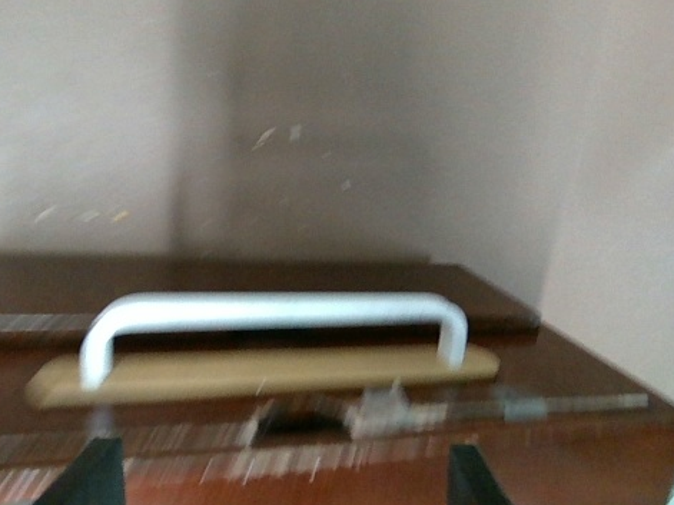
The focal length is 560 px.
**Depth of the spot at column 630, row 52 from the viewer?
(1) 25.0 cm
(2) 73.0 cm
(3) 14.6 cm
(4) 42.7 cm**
(4)

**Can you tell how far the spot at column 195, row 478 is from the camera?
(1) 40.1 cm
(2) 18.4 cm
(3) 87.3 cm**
(2)

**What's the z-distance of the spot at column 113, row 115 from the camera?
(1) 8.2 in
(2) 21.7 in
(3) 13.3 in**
(3)

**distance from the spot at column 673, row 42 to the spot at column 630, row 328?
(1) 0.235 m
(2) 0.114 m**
(1)

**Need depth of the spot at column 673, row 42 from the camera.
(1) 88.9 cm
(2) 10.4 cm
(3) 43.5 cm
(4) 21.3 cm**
(3)

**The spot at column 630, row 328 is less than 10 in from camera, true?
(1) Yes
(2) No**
(2)

